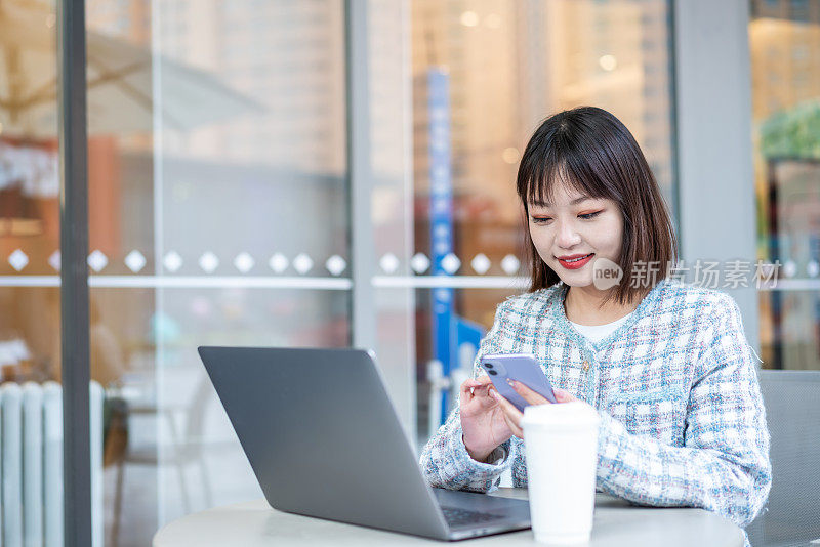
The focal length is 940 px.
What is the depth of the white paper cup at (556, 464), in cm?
106.6
